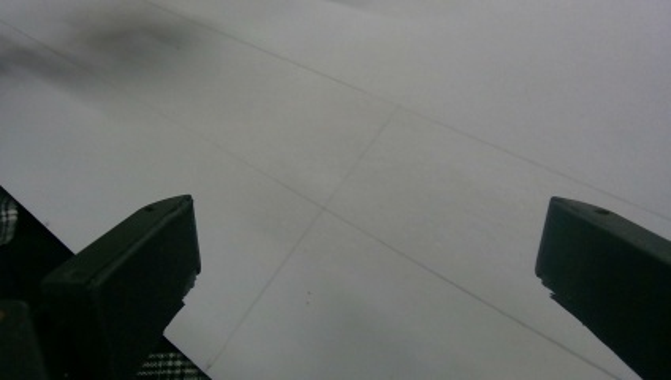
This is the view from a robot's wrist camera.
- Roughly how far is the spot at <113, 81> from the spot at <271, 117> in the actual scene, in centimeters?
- 15.1 centimeters
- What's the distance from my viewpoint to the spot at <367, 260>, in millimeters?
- 196 millimeters
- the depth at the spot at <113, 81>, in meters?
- 0.289 meters
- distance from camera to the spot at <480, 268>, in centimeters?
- 18.7 centimeters
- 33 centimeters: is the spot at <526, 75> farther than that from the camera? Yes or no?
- no
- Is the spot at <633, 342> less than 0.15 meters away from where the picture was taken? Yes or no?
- yes
